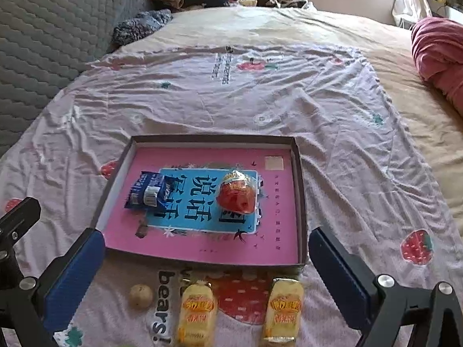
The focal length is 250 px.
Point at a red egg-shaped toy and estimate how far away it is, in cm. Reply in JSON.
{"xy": [238, 195], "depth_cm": 31.9}
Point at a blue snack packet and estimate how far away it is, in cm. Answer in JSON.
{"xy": [148, 190], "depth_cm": 37.0}
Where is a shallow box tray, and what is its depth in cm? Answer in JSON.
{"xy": [300, 199], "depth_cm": 34.0}
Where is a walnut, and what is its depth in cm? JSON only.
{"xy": [141, 295], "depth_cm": 26.7}
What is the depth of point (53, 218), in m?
0.376
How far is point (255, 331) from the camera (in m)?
0.231
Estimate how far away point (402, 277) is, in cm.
22.7
